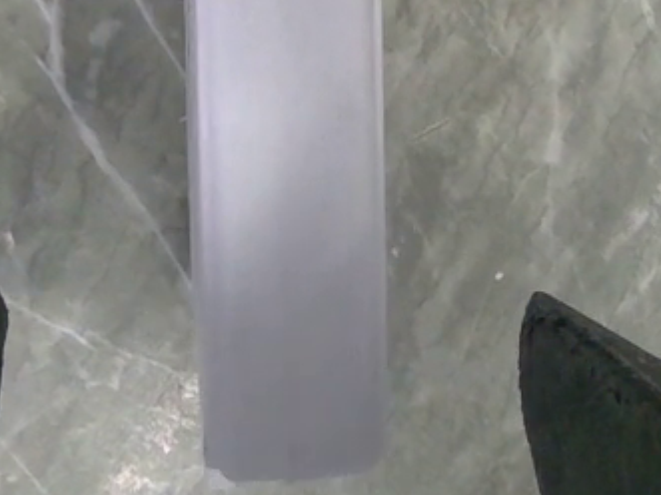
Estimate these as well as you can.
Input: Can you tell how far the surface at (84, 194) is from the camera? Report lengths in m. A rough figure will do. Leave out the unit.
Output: 0.23
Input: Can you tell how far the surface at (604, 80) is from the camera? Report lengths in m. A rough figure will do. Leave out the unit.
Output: 0.27
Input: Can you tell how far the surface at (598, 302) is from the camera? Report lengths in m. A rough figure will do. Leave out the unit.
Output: 0.28
